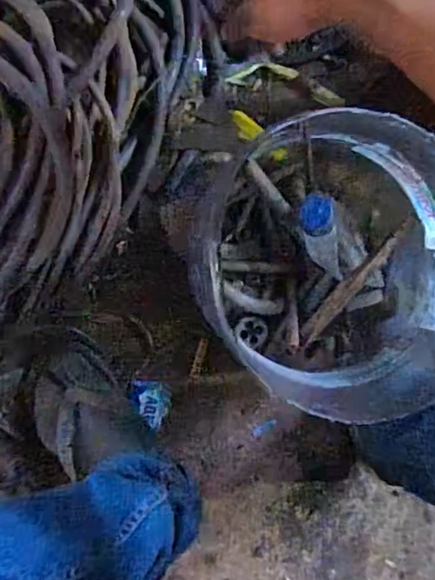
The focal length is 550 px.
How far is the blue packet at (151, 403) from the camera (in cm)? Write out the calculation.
Endpoints: (155, 381), (156, 432)
Actual size ≈ 6.2 cm
Apparent size = √((156 - 155)² + (432 - 381)²) = 51 px
Distance from the camera = focal length × actual size / apparent size = 550 × 6.2 / 51 = 66.9 cm
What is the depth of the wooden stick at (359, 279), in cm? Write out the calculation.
Endpoints: (406, 227), (301, 341)
Actual size ≈ 15.8 cm
Apparent size = √((406 - 301)² + (341 - 227)²) = 155 px
Distance from the camera = focal length × actual size / apparent size = 550 × 15.8 / 155 = 56.1 cm
